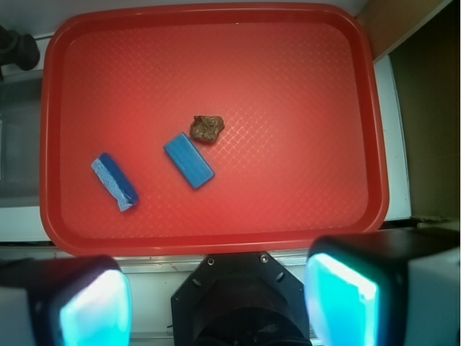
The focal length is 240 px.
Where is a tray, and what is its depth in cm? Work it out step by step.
Location: (302, 87)
Endpoints: (40, 137), (381, 120)
Size in pixels = √((381 - 40)² + (137 - 120)²) = 341 px
Physical size ≈ 40.3 cm
Distance from the camera = focal length · physical size / size in pixels = 240 · 40.3 / 341 = 28.4 cm
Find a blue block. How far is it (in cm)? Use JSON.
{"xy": [189, 161], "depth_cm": 26.4}
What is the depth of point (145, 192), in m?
0.274
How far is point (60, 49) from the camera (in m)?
0.282
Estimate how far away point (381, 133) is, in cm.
26.9
